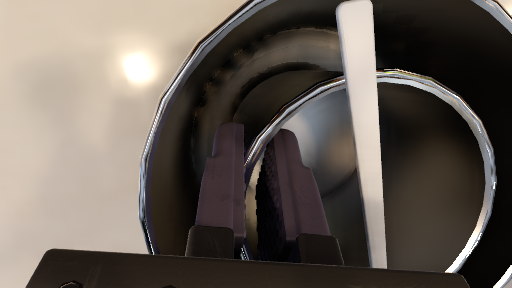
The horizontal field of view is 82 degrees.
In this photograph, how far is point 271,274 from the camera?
6.4cm

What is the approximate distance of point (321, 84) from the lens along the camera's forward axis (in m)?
0.101

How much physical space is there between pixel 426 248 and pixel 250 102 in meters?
0.117

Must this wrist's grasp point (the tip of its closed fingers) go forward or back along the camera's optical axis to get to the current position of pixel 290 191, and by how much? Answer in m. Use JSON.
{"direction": "back", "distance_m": 0.037}

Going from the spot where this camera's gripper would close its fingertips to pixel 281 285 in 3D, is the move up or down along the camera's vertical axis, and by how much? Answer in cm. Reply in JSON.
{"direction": "down", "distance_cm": 2.3}

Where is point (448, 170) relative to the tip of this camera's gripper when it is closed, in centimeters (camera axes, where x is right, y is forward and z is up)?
(9.2, 0.8, -0.5)

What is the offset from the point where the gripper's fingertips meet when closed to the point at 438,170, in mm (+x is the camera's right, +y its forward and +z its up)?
(92, 14, -6)

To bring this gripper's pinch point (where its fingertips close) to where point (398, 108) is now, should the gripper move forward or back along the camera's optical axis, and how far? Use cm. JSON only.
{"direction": "forward", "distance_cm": 2.5}

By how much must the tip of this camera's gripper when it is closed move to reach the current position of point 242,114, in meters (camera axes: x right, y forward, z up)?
(-0.005, 0.043, 0.024)

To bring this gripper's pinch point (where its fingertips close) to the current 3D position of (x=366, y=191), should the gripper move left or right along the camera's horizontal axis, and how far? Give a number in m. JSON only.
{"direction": "right", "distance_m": 0.044}

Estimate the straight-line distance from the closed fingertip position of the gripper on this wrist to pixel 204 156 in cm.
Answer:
8.6

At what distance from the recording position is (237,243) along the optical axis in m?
0.080

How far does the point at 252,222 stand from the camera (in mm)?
157

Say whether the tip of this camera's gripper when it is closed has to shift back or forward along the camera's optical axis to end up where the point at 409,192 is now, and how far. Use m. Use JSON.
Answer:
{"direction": "forward", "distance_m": 0.035}

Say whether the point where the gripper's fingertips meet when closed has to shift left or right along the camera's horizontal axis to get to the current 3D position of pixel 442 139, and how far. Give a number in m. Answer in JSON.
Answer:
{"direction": "right", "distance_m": 0.087}

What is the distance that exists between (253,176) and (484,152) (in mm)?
140

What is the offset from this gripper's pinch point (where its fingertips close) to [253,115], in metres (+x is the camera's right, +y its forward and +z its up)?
(0.001, 0.011, 0.021)

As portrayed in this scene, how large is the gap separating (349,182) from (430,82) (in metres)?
0.131

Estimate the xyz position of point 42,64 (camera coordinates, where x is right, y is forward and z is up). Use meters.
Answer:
(-0.149, 0.207, 0.055)

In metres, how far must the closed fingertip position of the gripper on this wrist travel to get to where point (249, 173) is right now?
0.025
